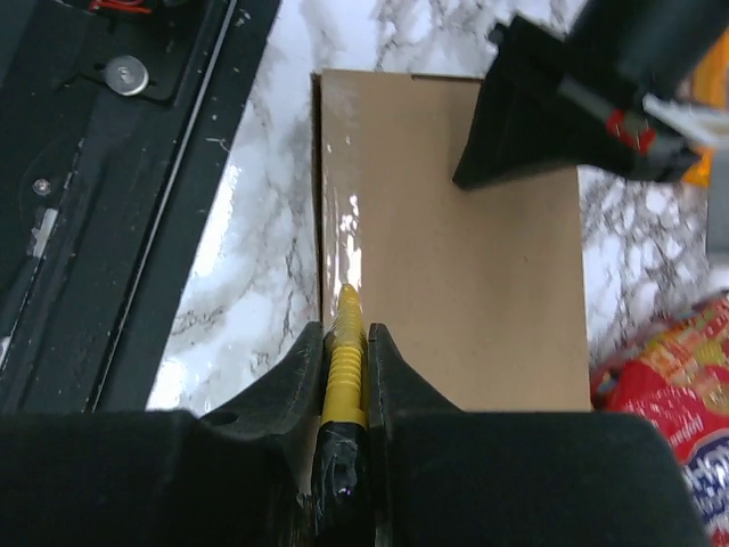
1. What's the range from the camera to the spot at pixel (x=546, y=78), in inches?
Approximately 8.1 inches
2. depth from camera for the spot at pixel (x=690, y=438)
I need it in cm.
Approximately 32.0 centimetres
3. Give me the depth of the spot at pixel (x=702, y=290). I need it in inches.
Approximately 15.5 inches
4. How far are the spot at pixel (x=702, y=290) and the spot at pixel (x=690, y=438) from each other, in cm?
Approximately 14.4 centimetres
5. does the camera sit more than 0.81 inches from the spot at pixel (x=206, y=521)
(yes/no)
Yes
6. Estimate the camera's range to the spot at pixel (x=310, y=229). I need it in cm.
Approximately 34.6 centimetres
